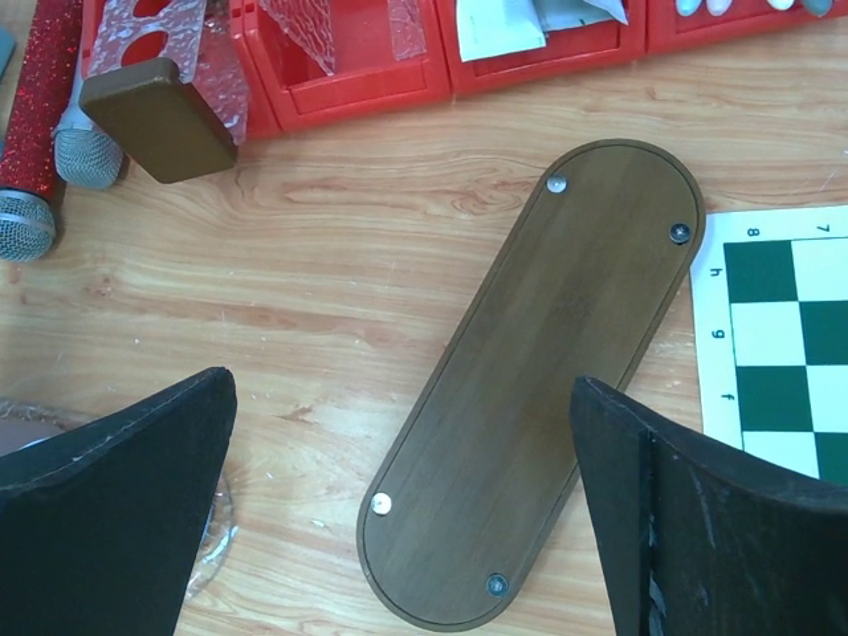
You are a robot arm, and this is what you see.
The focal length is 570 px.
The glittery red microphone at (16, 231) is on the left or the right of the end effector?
Left.
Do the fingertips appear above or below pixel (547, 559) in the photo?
Above.
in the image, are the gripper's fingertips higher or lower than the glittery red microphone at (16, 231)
Lower.
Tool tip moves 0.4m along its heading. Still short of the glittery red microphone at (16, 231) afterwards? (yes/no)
No.
